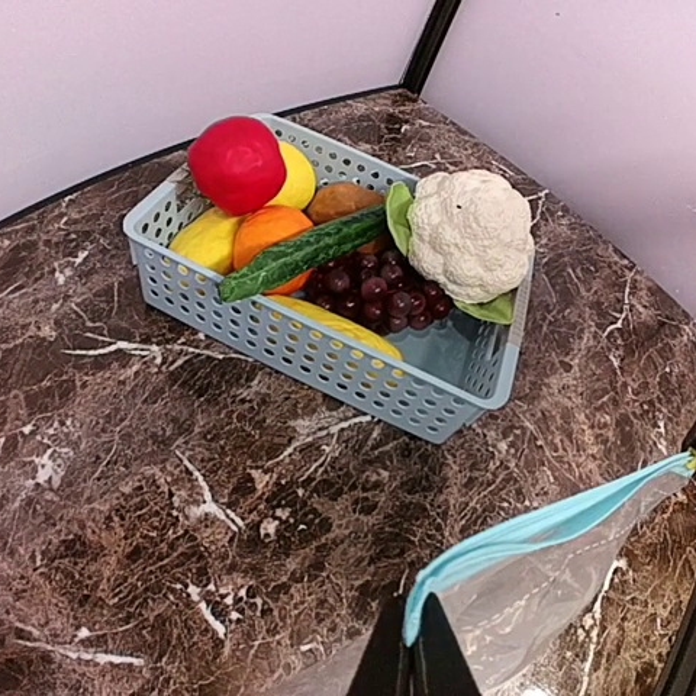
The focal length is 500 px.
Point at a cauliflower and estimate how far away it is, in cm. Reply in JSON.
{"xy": [469, 218], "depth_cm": 36.2}
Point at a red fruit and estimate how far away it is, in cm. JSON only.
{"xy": [234, 160], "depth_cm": 32.0}
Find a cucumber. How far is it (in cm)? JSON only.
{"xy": [283, 261], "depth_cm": 30.9}
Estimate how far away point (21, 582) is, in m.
0.224
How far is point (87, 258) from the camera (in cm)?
37.1
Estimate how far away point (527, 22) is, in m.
0.636
